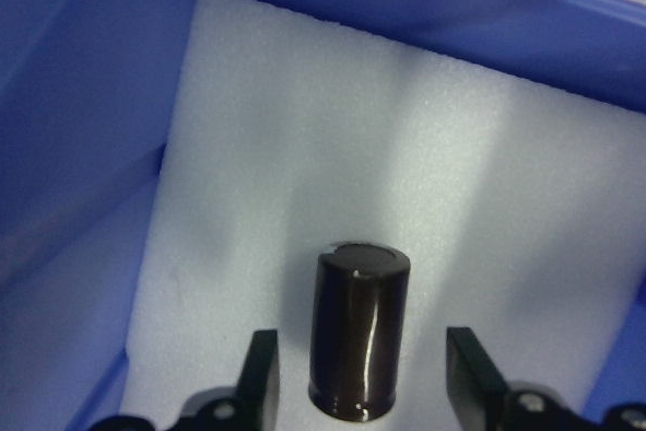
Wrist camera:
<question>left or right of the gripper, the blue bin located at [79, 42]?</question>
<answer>left</answer>
